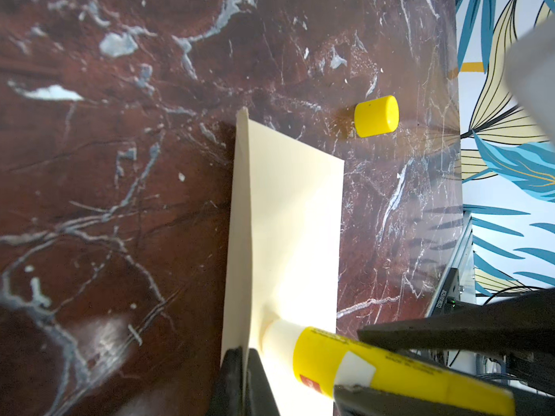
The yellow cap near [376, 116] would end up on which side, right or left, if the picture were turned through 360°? Right
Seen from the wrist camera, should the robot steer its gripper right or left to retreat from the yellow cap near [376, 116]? Left
